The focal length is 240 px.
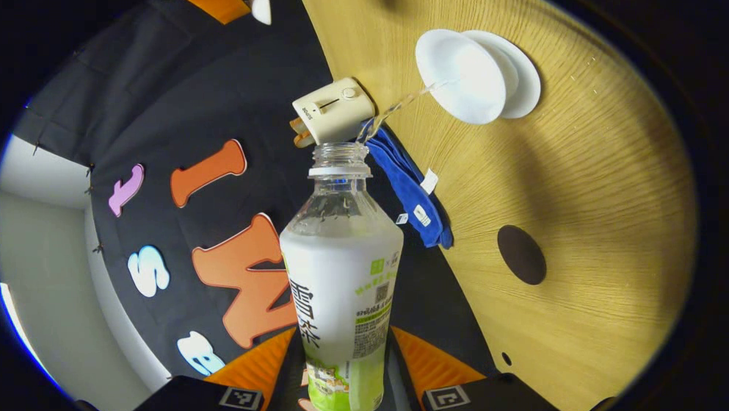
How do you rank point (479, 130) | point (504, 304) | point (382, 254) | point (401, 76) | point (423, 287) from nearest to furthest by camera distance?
point (382, 254)
point (479, 130)
point (401, 76)
point (504, 304)
point (423, 287)

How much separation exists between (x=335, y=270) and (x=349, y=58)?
0.511m

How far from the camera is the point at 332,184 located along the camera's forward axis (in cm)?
10.3

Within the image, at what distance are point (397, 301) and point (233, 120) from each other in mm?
819

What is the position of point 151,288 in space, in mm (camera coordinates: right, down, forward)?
(-811, 334, 562)

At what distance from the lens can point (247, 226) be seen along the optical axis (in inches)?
23.37

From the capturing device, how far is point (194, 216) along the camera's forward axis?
1.962 ft

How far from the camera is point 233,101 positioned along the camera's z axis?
0.678 m

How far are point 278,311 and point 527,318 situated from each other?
1.890 feet

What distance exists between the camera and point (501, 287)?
343mm

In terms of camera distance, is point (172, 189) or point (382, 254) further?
point (172, 189)

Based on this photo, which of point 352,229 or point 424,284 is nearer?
point 352,229

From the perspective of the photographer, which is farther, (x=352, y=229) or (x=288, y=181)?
(x=288, y=181)

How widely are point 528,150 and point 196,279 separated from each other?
2.748 ft

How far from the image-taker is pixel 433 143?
354 mm

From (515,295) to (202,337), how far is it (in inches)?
35.40

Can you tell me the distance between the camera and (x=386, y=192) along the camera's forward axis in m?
0.637

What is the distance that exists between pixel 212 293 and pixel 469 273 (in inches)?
28.08

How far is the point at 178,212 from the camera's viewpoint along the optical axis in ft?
1.970

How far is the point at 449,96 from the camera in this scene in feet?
0.500

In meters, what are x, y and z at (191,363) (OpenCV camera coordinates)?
(-0.656, 0.674, 0.512)

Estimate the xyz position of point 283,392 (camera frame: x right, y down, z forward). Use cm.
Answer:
(-3.1, 8.6, 6.2)

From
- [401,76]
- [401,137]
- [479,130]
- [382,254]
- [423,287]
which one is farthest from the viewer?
[423,287]
